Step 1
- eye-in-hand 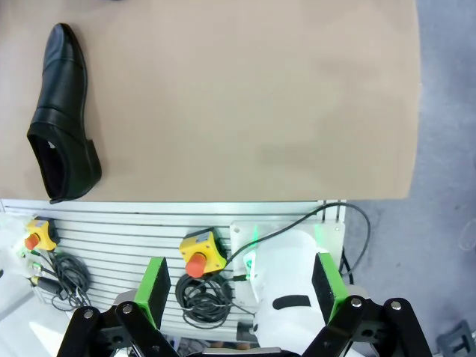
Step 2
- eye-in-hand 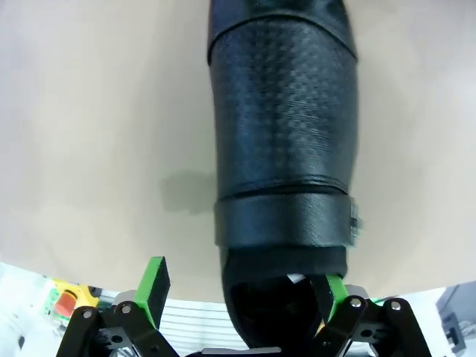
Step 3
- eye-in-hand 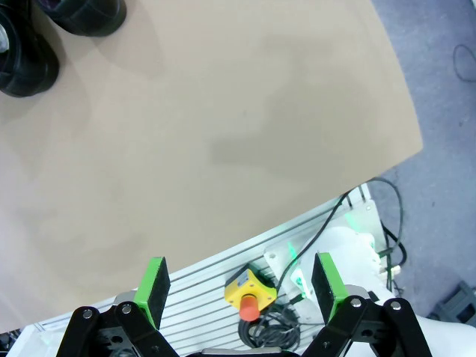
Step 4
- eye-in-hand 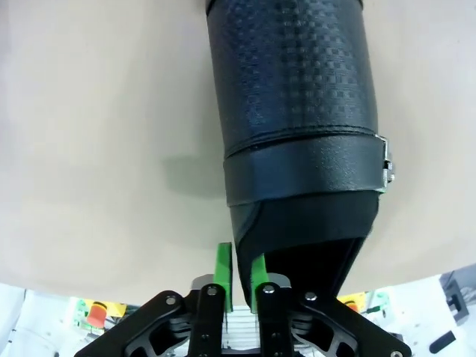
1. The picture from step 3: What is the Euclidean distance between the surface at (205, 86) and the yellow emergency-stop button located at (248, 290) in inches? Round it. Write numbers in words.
fifteen inches
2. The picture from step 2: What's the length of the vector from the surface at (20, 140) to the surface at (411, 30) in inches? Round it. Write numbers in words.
thirteen inches
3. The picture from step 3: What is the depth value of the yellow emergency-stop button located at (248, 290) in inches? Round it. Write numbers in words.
nineteen inches
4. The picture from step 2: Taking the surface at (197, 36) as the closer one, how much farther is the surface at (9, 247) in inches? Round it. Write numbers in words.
four inches
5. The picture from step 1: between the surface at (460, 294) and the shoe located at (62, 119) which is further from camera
the surface at (460, 294)
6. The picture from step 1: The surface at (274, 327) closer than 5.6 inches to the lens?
nope
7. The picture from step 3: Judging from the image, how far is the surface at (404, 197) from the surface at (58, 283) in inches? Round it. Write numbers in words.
sixty-two inches
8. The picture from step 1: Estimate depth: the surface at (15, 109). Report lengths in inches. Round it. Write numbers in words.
fifteen inches
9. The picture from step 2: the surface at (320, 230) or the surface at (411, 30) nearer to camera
the surface at (320, 230)
